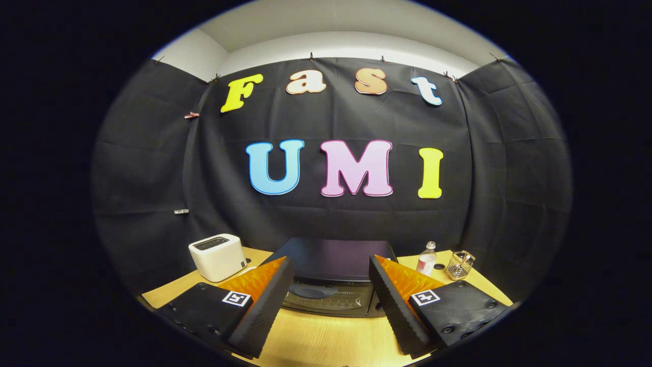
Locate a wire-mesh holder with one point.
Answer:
(460, 265)

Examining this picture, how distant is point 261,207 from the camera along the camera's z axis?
32.46 inches

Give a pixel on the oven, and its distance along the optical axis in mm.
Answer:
(331,275), 306 mm

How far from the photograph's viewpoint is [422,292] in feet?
0.202

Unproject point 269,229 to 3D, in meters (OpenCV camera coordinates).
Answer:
(-0.323, 0.235, 0.820)

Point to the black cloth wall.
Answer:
(153, 204)

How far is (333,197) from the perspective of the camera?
2.688 ft

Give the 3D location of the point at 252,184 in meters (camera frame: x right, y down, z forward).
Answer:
(-0.414, -0.034, 0.818)

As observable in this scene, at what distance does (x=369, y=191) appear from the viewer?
0.815m

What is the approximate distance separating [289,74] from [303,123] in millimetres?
444

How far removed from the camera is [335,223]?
82.2cm

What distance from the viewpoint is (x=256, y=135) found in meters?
0.802

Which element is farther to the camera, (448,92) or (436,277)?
(448,92)

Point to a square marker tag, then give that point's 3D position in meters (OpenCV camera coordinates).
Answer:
(237, 298), at (-0.048, 0.064, 0.057)

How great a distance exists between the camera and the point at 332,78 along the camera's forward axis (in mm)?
769

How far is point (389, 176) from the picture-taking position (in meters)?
0.808

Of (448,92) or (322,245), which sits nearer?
(322,245)

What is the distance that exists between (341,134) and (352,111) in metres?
0.164

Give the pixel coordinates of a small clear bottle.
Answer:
[427, 259]

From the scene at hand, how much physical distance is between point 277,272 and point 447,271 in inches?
26.15

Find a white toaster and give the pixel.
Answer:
(218, 256)

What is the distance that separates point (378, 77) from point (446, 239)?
1214 millimetres
